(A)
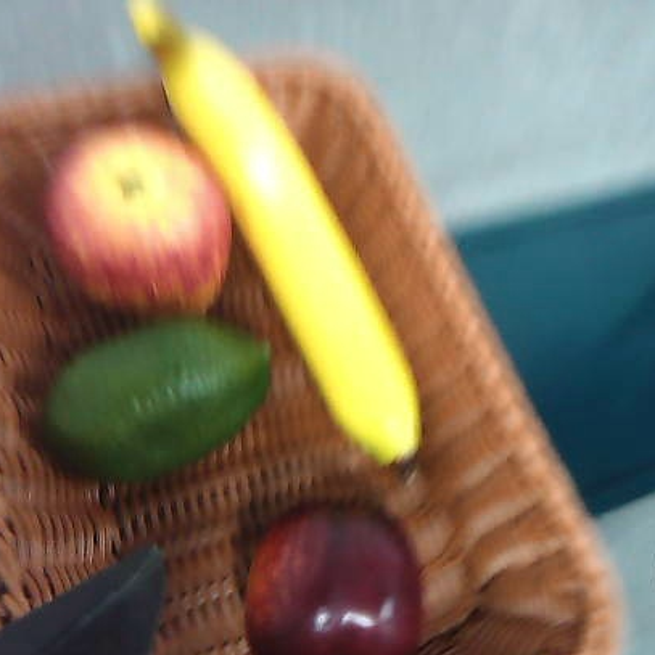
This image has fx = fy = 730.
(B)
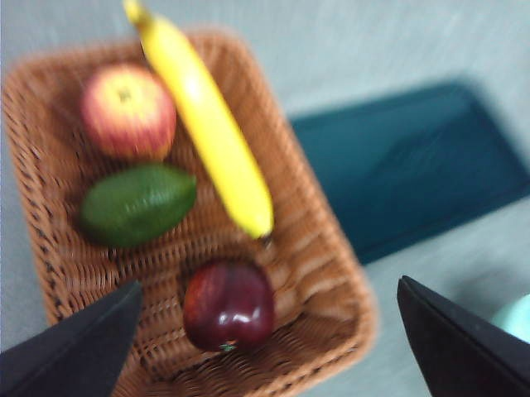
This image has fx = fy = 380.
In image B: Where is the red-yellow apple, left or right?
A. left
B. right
A
